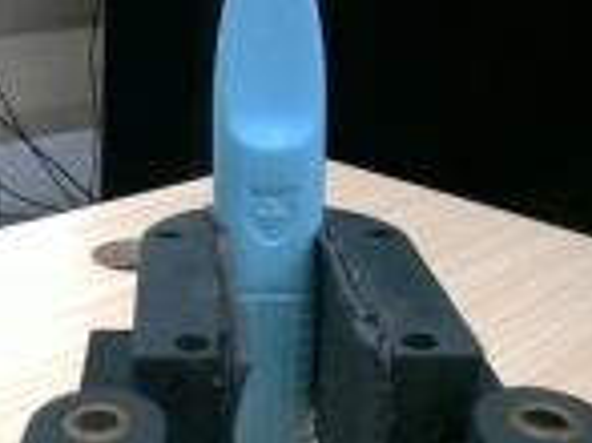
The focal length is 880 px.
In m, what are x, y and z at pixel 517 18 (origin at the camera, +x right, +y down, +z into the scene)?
(0.273, -0.255, 1.131)

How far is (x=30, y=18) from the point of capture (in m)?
1.695

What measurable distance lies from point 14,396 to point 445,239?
30.3 cm

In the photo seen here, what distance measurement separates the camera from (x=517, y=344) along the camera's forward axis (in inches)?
17.30

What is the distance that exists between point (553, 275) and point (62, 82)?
146.3 cm

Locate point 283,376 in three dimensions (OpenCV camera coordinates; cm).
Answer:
(-0.2, 1.7, 9.7)

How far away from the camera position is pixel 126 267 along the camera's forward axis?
0.489 metres

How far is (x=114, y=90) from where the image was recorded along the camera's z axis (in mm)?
1481

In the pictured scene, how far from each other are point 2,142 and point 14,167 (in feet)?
0.230

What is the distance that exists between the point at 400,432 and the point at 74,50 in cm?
181.9

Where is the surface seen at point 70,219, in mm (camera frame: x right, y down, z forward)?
(-145, -1, 549)

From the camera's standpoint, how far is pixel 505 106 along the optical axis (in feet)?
3.794

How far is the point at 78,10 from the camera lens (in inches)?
69.58

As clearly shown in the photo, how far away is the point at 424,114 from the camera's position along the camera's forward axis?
4.093ft

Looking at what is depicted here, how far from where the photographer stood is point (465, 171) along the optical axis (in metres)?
1.208

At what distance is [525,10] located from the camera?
1121 millimetres
